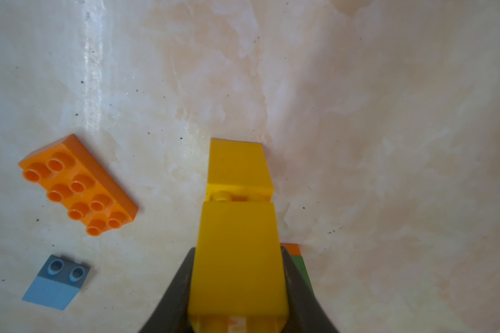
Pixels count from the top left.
Q1. The orange brick seen at column 60, row 166 - right of the hand or not? (Y/N)
A1. N

Q2. Give the two-axis move, ignoring depth, that centers the gripper on the blue brick seen at column 56, row 285. In metres, please.
A2. Move the gripper 0.139m to the left and 0.081m down.

Q3. find the forward offset of the blue brick seen at column 56, row 285 from the fingertips along the tool axis
In metres, please.
A3. 0.037m from the fingertips.

Q4. If the end effector travels 0.017m straight along where it's pointed, does it stop short of the orange brick seen at column 60, row 166? (Y/N)
A4. Y

